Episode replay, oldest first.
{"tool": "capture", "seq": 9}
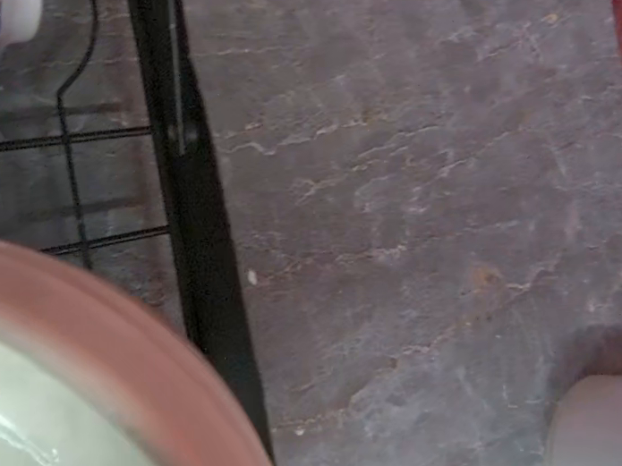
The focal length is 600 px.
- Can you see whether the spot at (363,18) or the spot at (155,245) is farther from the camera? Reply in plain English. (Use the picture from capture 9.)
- For the spot at (363,18) versus the spot at (155,245), the deeper object is the spot at (363,18).
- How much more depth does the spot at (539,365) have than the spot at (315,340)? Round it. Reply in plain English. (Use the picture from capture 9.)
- The depth of the spot at (539,365) exceeds that of the spot at (315,340) by 0.06m.
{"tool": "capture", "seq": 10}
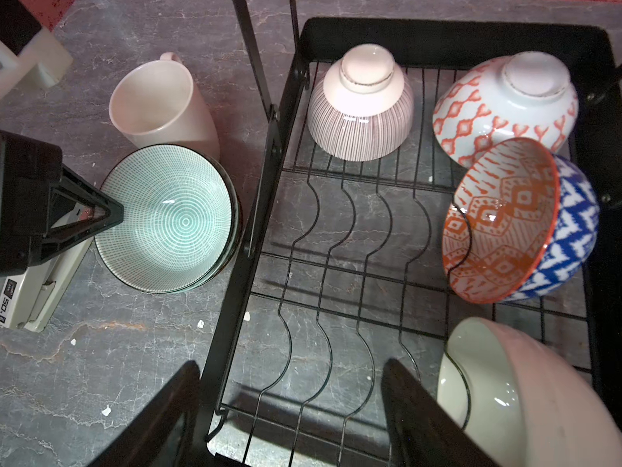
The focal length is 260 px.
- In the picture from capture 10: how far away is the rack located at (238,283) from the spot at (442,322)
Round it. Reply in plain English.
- Between the spot at (442,322) and the rack located at (238,283), the distance is 0.19m.
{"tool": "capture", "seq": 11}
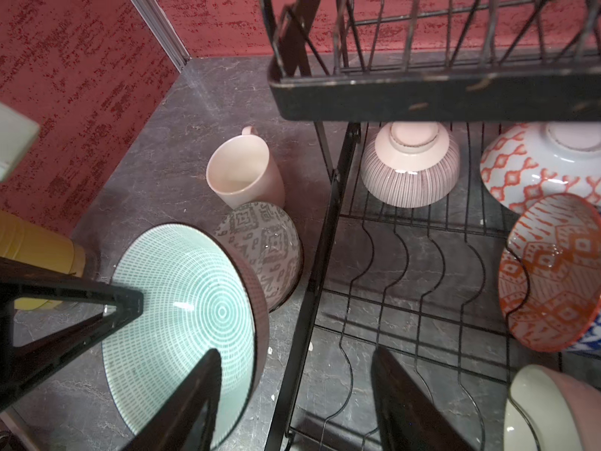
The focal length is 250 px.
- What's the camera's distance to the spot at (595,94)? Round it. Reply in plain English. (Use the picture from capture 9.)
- The z-distance from the camera to the spot at (595,94) is 0.38m.
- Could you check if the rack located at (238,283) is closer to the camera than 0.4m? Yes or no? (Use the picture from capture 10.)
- Yes.
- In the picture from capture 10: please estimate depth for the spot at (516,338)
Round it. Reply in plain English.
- The spot at (516,338) lies at roughly 0.16m from the camera.
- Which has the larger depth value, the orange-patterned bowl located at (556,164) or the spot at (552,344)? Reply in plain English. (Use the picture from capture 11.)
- Checking the orange-patterned bowl located at (556,164) against the spot at (552,344), the farther from the camera turns out to be the orange-patterned bowl located at (556,164).
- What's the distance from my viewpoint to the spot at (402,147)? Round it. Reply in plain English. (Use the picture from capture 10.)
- The distance between the lens and the spot at (402,147) is 0.31m.
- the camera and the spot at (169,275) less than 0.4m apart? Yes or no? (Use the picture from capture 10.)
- Yes.
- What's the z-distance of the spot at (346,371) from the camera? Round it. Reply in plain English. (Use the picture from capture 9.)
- Looking through the camera, the spot at (346,371) is about 0.28m away.
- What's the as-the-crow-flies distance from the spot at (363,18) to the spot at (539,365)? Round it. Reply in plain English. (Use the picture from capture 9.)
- Between the spot at (363,18) and the spot at (539,365), the distance is 0.19m.
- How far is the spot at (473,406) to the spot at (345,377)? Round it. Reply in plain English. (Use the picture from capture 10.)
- Straight-line distance, the spot at (473,406) to the spot at (345,377): 0.10m.
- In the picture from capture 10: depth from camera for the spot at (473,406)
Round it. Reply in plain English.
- The estimated depth of the spot at (473,406) from the camera is 0.21m.
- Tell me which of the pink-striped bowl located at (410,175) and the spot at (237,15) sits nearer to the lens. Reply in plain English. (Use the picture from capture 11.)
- From the camera's viewpoint, the closer of the pink-striped bowl located at (410,175) and the spot at (237,15) is the pink-striped bowl located at (410,175).
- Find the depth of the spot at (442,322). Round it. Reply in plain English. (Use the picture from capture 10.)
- Measured from the camera, the spot at (442,322) is 0.26m away.
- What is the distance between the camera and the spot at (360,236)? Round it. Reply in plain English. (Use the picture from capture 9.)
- The spot at (360,236) lies at roughly 0.29m from the camera.
